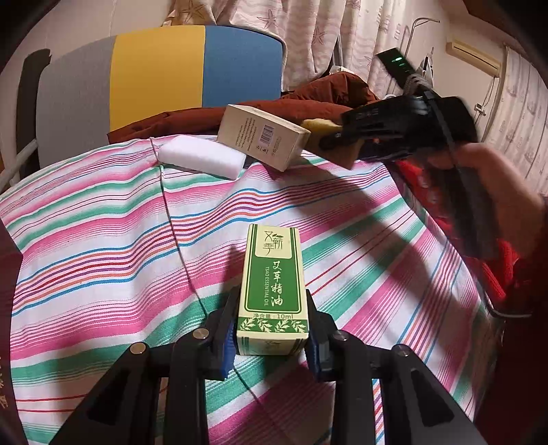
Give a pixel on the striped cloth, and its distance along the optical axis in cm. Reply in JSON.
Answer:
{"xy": [103, 240], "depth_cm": 13.2}

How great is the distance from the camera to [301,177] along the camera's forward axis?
252 millimetres

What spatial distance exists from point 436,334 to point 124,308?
0.761 ft

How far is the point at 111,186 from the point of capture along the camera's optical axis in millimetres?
181

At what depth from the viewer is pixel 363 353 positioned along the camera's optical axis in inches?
2.49

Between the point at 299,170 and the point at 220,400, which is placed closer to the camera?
the point at 220,400

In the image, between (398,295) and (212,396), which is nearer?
(212,396)

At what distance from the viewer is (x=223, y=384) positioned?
0.084 m

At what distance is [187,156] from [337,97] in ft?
1.316

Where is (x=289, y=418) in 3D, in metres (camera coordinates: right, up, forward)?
(0.010, -0.088, 0.075)

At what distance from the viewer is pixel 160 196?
17.5 centimetres

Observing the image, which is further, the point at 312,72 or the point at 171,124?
the point at 312,72

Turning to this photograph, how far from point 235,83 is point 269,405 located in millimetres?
962

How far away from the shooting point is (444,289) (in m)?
0.157

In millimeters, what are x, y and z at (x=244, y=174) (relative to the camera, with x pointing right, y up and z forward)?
(-27, 69, 217)

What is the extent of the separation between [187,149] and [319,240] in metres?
0.171

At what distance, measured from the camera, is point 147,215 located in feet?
0.519

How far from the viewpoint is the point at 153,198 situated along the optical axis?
0.173 metres
